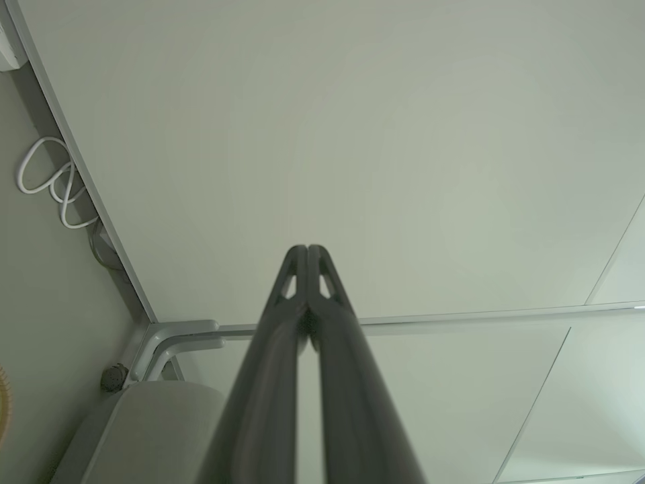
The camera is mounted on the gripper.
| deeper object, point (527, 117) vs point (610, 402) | Point (610, 402). |
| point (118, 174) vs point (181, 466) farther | Point (118, 174). |
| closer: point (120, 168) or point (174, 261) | Point (120, 168). |
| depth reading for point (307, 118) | 23 in. |
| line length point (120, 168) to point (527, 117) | 31 in. |
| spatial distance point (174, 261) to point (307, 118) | 18 in. |
